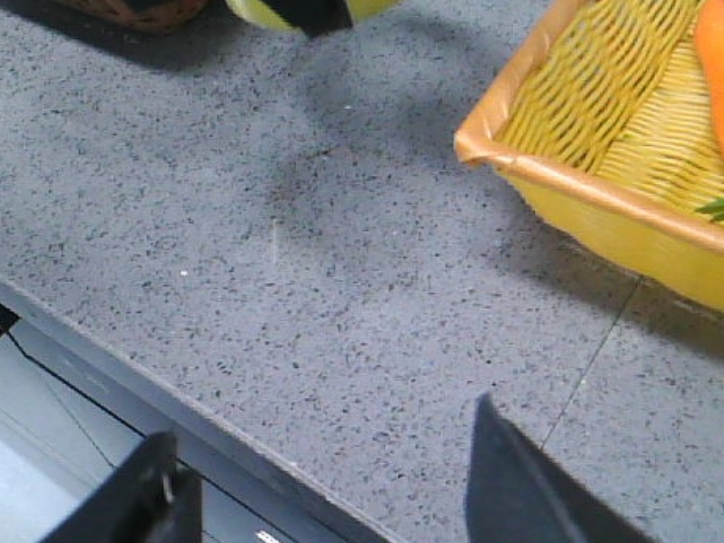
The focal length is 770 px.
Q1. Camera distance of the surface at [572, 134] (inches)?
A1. Around 13.9 inches.

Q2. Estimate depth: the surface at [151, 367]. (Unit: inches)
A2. Maybe 13.2 inches.

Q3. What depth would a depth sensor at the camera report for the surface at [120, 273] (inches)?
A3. I'd estimate 14.4 inches.

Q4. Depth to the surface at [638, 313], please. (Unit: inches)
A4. The camera is 13.4 inches from the surface at [638, 313].

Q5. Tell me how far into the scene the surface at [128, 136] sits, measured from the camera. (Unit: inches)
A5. It's roughly 16.7 inches from the lens.

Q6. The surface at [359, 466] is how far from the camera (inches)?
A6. 12.0 inches from the camera.

